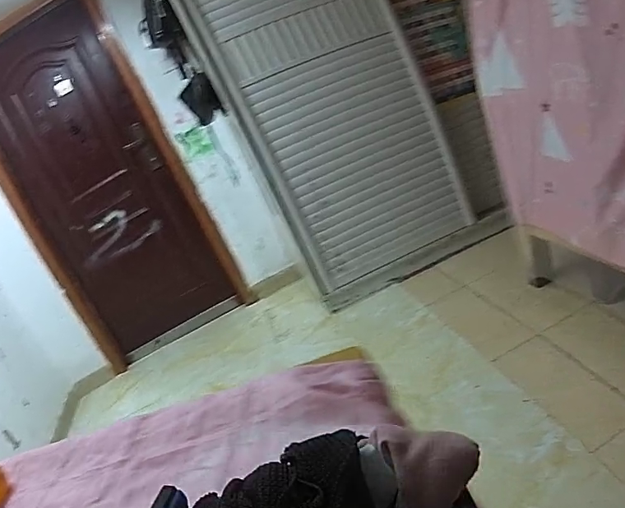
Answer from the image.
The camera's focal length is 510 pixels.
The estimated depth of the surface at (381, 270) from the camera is 220 cm.
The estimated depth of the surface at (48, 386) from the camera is 235 cm.
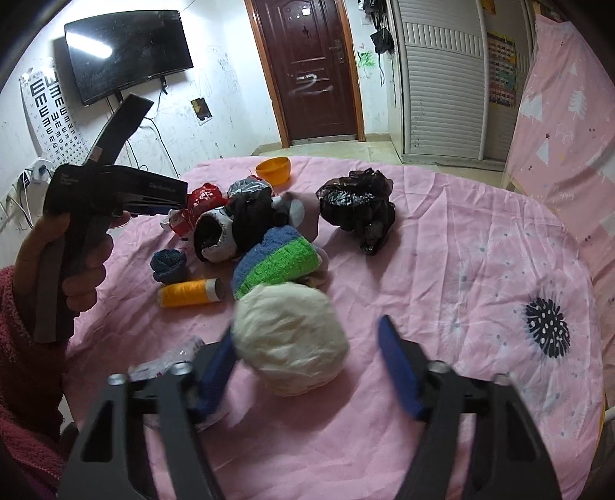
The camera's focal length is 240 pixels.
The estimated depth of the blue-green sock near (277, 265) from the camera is 13 cm.
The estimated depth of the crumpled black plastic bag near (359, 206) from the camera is 16 cm.
